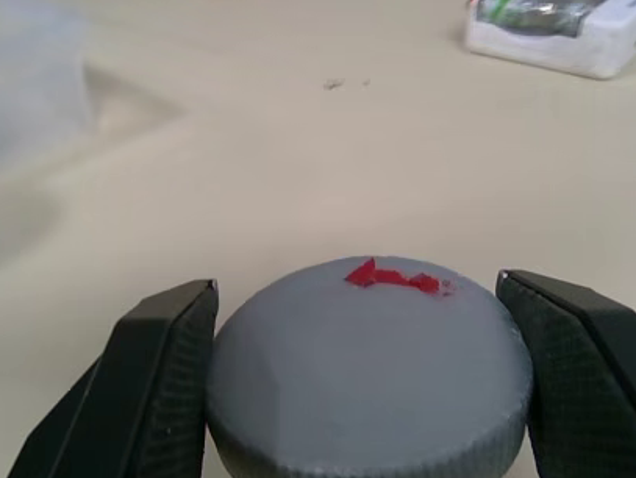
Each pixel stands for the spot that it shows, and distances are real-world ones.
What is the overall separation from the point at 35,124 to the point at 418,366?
24.2 cm

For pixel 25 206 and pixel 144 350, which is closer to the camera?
pixel 144 350

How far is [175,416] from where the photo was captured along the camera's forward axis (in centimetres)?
7.1

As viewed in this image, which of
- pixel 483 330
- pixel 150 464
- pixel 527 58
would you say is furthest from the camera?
pixel 527 58

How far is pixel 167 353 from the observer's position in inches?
2.82

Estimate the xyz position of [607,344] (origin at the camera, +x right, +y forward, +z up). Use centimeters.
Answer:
(3.3, 7.0, -1.2)

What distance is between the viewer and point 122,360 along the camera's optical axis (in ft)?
0.23

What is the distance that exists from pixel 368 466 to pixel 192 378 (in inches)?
1.00

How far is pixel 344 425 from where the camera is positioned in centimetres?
7.5

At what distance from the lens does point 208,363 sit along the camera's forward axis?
0.09m

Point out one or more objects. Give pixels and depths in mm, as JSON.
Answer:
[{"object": "lid", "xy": [368, 383], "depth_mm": 80}]

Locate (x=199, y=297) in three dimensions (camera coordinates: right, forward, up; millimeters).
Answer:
(-17, 89, -8)

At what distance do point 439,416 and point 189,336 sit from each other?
0.03 metres

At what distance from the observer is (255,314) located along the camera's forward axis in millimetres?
96

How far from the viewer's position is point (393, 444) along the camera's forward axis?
72mm

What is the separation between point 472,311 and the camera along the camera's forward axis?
93mm

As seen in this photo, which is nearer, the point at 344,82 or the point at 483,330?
the point at 483,330
